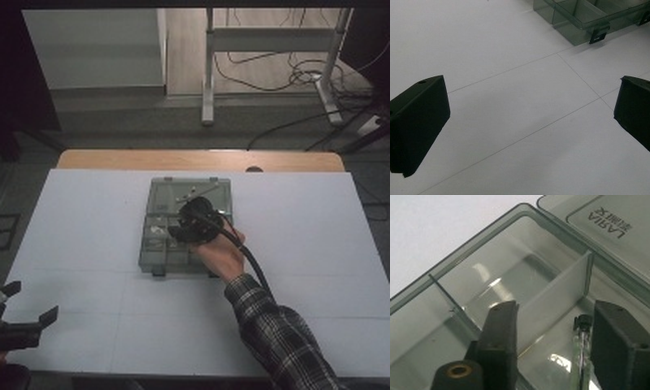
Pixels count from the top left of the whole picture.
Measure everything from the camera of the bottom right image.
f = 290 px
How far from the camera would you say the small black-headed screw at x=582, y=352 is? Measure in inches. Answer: It's 5.9 inches away.
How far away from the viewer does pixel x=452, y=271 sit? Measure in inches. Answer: It's 5.8 inches away.
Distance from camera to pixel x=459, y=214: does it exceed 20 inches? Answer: No
